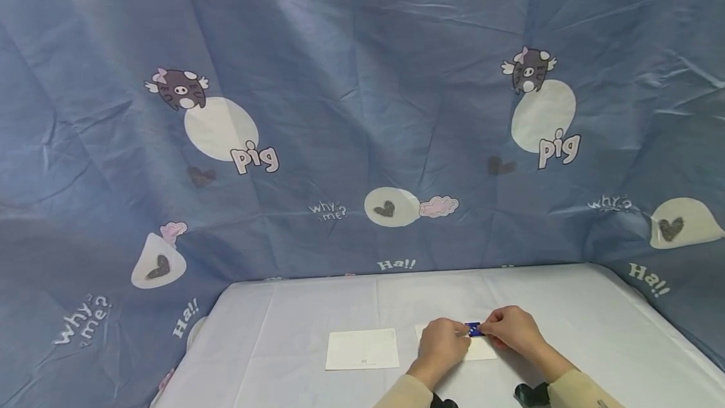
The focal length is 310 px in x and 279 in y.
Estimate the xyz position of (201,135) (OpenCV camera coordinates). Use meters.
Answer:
(-0.310, -0.147, 0.590)

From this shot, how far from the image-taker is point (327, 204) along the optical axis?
69.5 cm

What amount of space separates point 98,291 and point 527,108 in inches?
30.33

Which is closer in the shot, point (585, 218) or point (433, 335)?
point (433, 335)

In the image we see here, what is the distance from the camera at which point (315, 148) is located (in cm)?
60.5

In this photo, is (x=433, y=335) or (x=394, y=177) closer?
(x=433, y=335)

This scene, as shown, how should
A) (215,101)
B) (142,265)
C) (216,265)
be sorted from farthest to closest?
(216,265)
(215,101)
(142,265)

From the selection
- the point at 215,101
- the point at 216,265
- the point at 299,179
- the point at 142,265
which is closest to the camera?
the point at 142,265

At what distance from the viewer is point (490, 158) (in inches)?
23.19

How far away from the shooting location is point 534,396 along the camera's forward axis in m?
0.501

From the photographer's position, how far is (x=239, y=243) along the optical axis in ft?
2.436

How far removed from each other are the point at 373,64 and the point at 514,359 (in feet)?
2.105

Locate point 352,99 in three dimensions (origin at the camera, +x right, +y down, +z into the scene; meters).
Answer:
(-0.018, -0.203, 0.540)

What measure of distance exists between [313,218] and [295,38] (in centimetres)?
40.5

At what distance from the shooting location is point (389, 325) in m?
0.680

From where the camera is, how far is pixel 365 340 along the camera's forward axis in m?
0.648

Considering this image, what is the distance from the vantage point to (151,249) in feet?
1.712

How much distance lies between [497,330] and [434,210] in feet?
0.927

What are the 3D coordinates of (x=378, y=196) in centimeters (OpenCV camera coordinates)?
(3.4, -1.7, 67.2)

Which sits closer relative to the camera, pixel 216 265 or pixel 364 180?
pixel 364 180

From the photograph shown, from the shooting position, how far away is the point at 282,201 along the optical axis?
70.3 centimetres

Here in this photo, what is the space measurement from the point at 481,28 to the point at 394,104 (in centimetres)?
17.9

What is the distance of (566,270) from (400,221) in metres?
0.468
